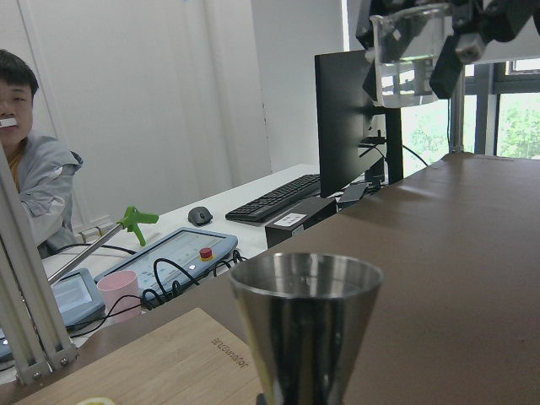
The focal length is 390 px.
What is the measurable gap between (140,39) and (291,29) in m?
0.94

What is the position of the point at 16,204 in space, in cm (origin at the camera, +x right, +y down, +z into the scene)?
(-29.0, 0.0, 44.6)

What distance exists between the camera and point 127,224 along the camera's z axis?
41.61 inches

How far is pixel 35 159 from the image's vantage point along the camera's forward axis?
48.05 inches

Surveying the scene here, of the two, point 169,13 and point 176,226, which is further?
point 169,13

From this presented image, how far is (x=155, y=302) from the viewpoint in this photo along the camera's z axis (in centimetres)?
73.5

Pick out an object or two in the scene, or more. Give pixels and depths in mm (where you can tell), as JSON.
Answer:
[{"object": "pitcher", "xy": [411, 46]}, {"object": "jigger", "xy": [305, 324], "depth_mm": 121}, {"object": "monitor", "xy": [350, 118], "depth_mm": 964}, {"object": "seated person", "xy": [29, 177], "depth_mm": 1194}, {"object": "keyboard", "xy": [274, 198], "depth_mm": 1284}]

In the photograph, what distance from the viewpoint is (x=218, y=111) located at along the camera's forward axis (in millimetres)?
2529

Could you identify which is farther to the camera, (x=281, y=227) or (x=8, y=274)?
(x=281, y=227)

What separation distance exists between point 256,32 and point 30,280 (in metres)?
2.02

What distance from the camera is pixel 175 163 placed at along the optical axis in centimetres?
275.6

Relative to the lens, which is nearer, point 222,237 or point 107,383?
point 107,383

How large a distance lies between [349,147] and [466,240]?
37.8 cm

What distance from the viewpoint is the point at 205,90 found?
8.053 ft

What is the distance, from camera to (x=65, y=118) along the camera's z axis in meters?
2.23

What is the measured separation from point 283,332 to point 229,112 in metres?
2.46

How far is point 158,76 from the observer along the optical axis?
2.57 meters

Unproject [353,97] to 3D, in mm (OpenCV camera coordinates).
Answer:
(206, -265, 969)
